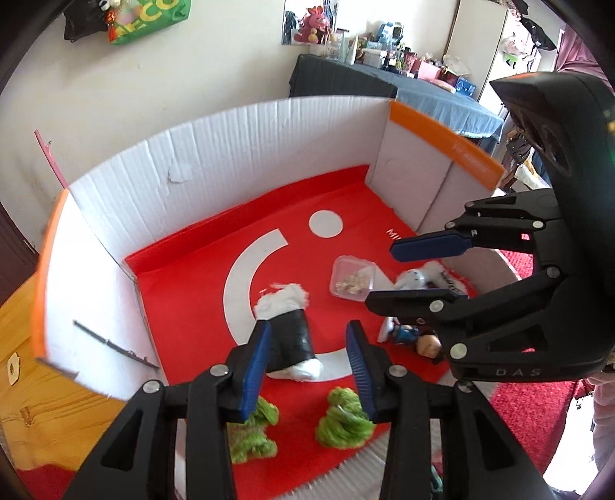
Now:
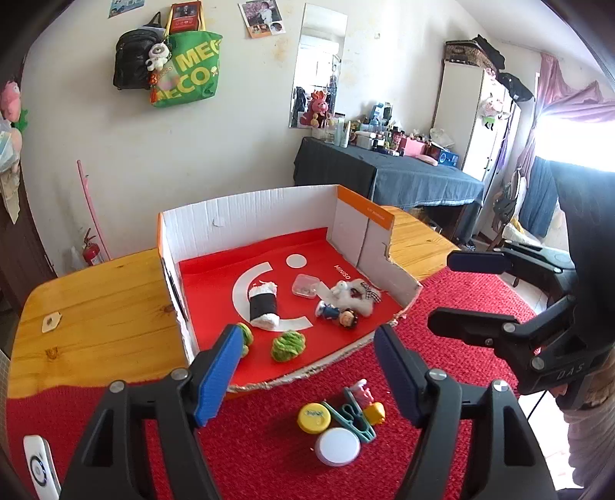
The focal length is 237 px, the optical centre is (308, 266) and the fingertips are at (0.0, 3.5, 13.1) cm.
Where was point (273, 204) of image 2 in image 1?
[283, 128]
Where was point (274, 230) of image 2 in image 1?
[285, 174]
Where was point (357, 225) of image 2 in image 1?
[426, 168]
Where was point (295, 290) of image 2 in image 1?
[336, 291]
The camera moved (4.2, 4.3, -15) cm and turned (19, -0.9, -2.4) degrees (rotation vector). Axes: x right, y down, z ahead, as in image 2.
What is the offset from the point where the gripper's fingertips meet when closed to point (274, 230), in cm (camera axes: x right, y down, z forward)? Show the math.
Match in image 1: (285, 174)
Lens distortion: too large to triangulate
Estimated depth ≈ 37.6 cm
Right of the camera = (x - centre x) × depth / focal length = (274 - 308) × 37.6 / 237 = -5.4 cm
Down from the camera = (y - centre y) × depth / focal length = (230 - 266) × 37.6 / 237 = -5.7 cm
Offset = (right, down, depth) - fingertips = (-5.4, -5.7, 37.6) - (0.0, 3.5, 13.1) = (-5.4, -9.2, 24.5) cm
Would closing now pinch that exact spot? no
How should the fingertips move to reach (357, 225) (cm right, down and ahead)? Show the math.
Match in image 1: (426, 168)
Lens distortion: too large to triangulate
Estimated depth ≈ 36.7 cm
Right of the camera ≈ 7.9 cm
Down from the camera ≈ -6.6 cm
Offset = (right, down, depth) - fingertips = (7.9, -6.6, 36.7) - (0.0, 3.5, 13.1) = (7.9, -10.1, 23.6) cm
Would closing now pinch that exact spot? no
